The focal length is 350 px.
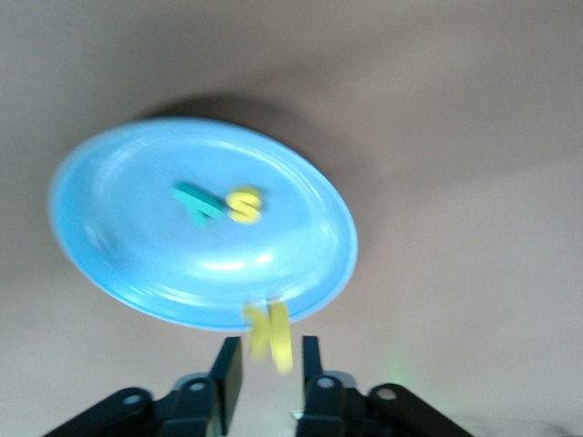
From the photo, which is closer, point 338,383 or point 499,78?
point 338,383

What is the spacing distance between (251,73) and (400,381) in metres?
0.410

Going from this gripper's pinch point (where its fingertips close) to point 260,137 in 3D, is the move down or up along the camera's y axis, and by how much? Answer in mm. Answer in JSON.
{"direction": "up", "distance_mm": 107}

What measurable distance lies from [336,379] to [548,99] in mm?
186

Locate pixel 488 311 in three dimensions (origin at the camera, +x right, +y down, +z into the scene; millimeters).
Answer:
(184, 85, 332)

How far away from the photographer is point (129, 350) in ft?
1.264

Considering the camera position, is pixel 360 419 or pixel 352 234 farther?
pixel 352 234

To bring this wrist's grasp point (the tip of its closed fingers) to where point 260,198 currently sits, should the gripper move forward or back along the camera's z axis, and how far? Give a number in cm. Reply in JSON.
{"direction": "forward", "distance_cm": 6.5}

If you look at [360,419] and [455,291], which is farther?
[455,291]

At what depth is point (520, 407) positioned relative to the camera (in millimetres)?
498

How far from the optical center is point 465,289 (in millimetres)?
308

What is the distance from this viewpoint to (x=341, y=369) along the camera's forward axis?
1.368 feet

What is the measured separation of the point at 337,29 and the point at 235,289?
20.7 cm

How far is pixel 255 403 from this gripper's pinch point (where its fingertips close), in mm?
385

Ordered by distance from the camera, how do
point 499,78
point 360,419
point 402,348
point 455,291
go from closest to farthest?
point 360,419 < point 499,78 < point 455,291 < point 402,348

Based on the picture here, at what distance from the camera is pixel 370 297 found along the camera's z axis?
315mm

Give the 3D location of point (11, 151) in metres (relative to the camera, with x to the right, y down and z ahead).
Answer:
(-0.172, -0.043, 0.213)

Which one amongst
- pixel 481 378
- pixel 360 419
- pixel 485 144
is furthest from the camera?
pixel 481 378

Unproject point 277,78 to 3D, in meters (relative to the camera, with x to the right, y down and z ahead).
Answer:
(-0.009, -0.075, 0.183)

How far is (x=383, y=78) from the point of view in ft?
0.599

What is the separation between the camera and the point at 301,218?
0.241 metres

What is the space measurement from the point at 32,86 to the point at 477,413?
0.636m

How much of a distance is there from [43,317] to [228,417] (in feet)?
0.996

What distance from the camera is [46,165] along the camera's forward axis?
0.721ft

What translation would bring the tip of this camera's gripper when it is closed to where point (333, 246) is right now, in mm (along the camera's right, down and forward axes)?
(39, -45, 88)

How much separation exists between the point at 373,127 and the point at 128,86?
5.29 inches

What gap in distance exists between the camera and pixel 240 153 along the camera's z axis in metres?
0.206
